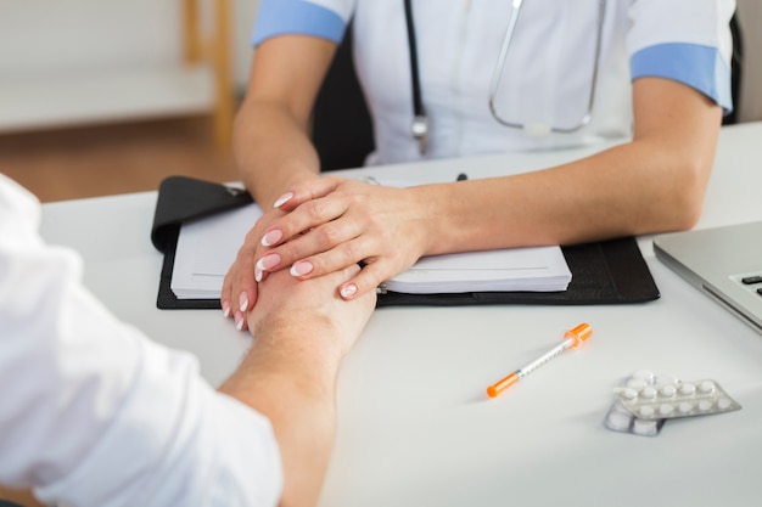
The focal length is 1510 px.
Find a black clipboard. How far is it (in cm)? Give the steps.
Position in the image: (586, 260)
Edge pixels: (151, 227), (659, 293)
Apparent size = √((659 - 151)² + (293 - 227)²) = 512 px
Actual size ≈ 46.0 cm
Distance from the camera = focal length · actual size / apparent size = 1510 · 46.0 / 512 = 135.7 cm
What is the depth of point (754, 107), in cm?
183.3
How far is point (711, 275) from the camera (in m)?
1.31
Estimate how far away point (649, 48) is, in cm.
148.9
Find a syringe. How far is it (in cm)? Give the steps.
Position in the image: (539, 361)
Edge pixels: (487, 394), (590, 327)
Apparent size = √((590 - 487)² + (394 - 327)²) = 123 px
Actual size ≈ 10.0 cm
Distance from the camera = focal length · actual size / apparent size = 1510 · 10.0 / 123 = 122.8 cm
